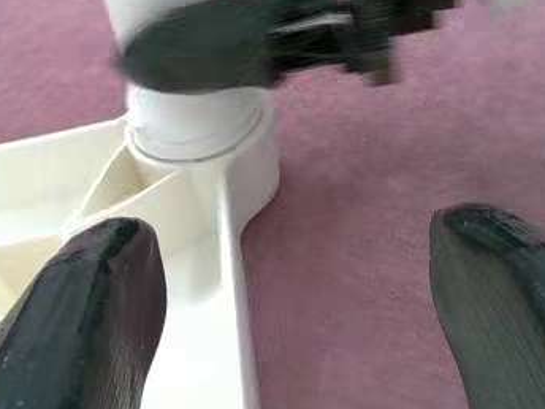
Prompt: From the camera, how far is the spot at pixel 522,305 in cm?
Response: 7.0 centimetres

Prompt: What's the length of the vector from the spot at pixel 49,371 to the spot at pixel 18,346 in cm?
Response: 0.6 centimetres

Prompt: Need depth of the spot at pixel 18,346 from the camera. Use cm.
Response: 6.4 centimetres

